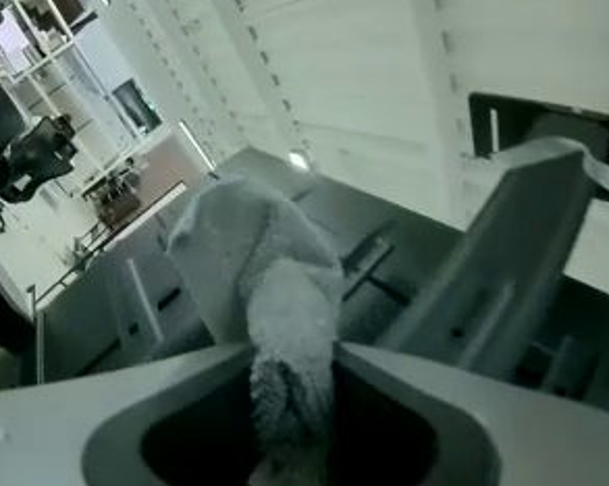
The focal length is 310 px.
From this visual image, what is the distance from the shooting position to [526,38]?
98.1 cm

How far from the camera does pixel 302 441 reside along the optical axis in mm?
97

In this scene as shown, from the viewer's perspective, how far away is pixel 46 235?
3.209 m

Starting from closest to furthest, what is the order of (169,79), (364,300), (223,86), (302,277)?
(302,277) → (364,300) → (223,86) → (169,79)

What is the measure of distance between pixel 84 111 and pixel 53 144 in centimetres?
236.2

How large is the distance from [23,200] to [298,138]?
279.8 centimetres

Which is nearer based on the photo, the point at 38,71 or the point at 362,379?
the point at 362,379

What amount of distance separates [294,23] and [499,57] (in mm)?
1456

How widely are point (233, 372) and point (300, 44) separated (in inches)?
96.91

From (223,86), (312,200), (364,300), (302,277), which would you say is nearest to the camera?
(302,277)

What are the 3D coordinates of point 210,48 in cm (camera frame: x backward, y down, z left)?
(-299.3, -214.4, 106.4)

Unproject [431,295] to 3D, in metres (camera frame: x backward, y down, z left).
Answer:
(-0.205, 0.037, -0.085)

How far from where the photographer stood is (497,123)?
1.115 ft

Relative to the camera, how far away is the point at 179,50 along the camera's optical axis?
3.254m

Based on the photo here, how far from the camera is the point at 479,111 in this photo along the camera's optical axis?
0.344 m

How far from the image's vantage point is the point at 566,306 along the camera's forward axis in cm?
25.6

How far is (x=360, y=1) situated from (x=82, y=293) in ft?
6.026

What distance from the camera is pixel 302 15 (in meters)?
1.785

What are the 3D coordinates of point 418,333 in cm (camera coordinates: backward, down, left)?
(-19.4, 5.8, -7.2)

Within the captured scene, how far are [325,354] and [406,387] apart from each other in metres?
0.029

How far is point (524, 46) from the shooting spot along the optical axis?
101.4 cm

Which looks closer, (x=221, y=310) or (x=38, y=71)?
(x=221, y=310)

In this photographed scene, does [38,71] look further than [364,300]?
Yes
